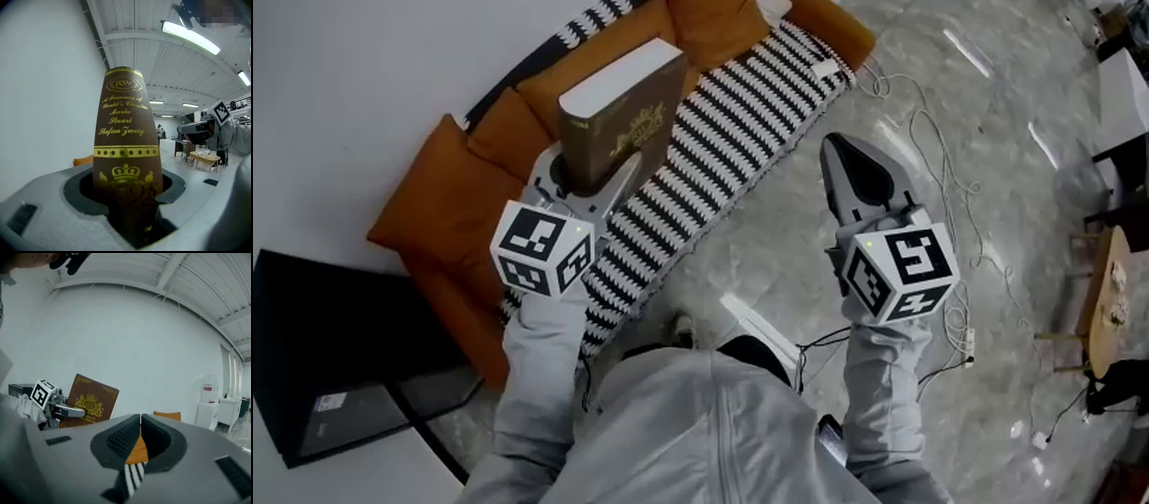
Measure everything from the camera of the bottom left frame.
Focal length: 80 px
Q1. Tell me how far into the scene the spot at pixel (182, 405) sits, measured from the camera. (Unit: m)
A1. Looks like 0.939 metres.

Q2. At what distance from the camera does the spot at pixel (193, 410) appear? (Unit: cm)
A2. It's about 95.9 centimetres away.

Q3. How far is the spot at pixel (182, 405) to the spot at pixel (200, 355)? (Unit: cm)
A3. About 96.8 centimetres.

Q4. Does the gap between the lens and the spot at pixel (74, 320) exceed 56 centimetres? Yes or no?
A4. yes

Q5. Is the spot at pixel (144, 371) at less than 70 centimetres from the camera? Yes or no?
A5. no

